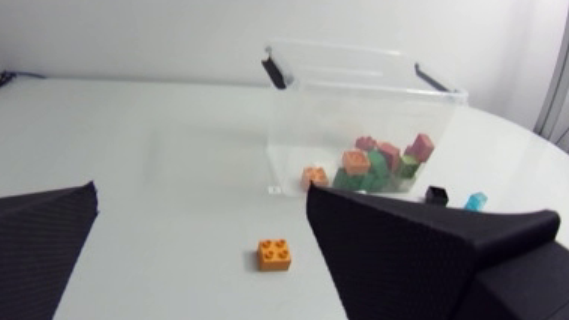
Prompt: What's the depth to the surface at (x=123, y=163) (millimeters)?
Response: 466

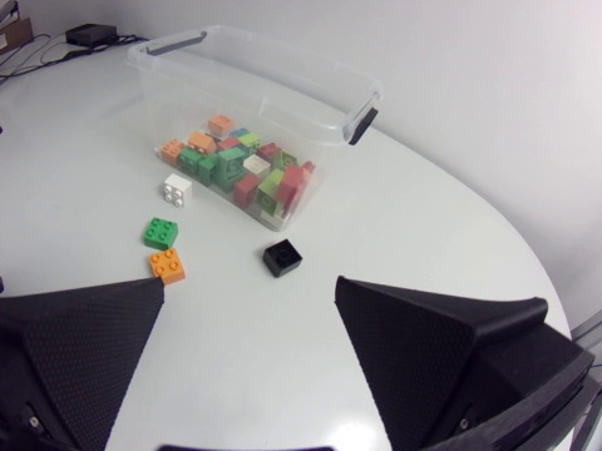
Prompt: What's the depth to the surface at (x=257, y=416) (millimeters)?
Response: 224

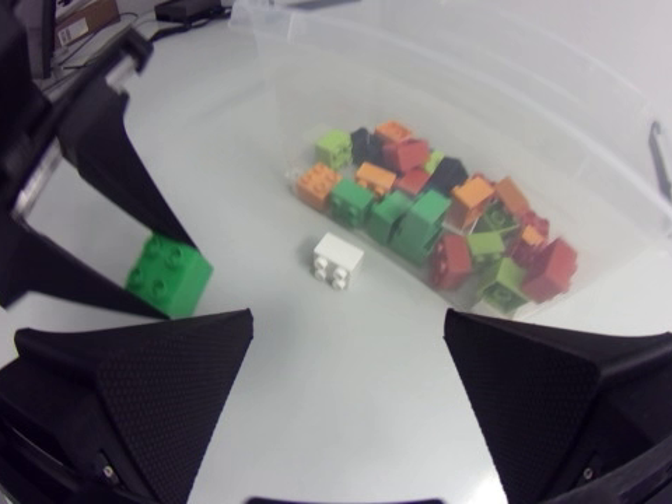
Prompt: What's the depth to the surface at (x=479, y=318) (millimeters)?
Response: 84

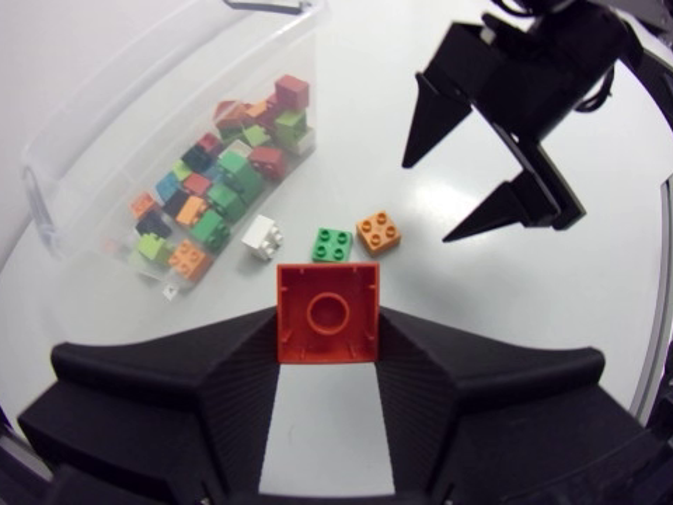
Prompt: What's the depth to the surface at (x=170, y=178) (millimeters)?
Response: 198

